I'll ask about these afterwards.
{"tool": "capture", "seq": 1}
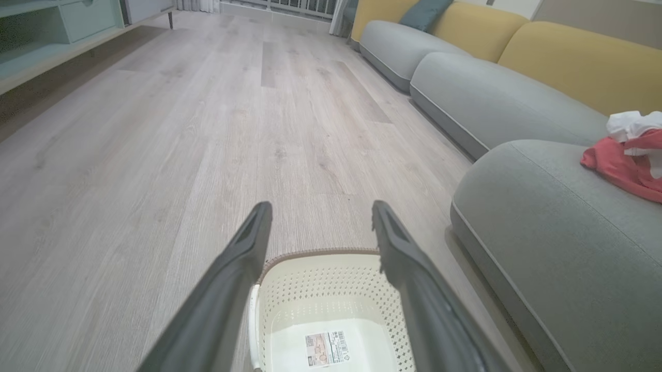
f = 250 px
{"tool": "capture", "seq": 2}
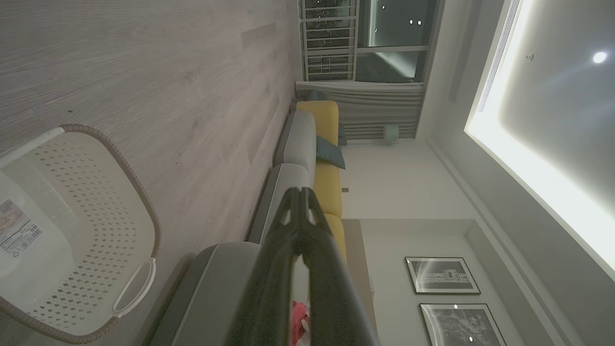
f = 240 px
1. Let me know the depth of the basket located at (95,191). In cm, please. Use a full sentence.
The distance from the camera to the basket located at (95,191) is 41.8 centimeters.
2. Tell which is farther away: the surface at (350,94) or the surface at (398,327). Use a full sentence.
Between the surface at (350,94) and the surface at (398,327), the more distant from the lens is the surface at (350,94).
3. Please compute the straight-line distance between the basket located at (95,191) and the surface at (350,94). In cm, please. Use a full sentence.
As the crow flies, the basket located at (95,191) to the surface at (350,94) is 428.7 centimeters.
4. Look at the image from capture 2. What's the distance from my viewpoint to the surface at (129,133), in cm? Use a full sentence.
The distance from the camera to the surface at (129,133) is 58.9 centimeters.
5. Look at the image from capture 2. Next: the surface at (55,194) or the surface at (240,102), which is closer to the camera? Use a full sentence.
Looking at the surface at (55,194) and the surface at (240,102), the camera sits closer to the surface at (55,194).
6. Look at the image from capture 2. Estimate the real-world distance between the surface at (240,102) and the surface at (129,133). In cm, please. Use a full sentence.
The distance of the surface at (240,102) from the surface at (129,133) is about 86.4 centimeters.
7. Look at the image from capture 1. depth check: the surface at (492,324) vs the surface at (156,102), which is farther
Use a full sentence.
Of the surface at (492,324) and the surface at (156,102), the more remote from the camera is the surface at (156,102).
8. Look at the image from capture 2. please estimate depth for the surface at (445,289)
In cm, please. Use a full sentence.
Along the camera's viewing axis, the surface at (445,289) is 244.3 centimeters out.
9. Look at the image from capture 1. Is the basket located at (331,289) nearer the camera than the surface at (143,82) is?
Yes
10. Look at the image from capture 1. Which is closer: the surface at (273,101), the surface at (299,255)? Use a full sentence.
Between the surface at (273,101) and the surface at (299,255), the one that comes first in depth is the surface at (299,255).
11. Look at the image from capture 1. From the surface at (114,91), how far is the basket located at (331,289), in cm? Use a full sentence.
The distance from the surface at (114,91) to the basket located at (331,289) is 129.6 centimeters.
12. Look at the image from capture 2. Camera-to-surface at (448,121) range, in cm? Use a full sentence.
The surface at (448,121) has a depth from the camera of 430.3 centimeters.
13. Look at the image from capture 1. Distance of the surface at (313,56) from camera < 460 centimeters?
Yes
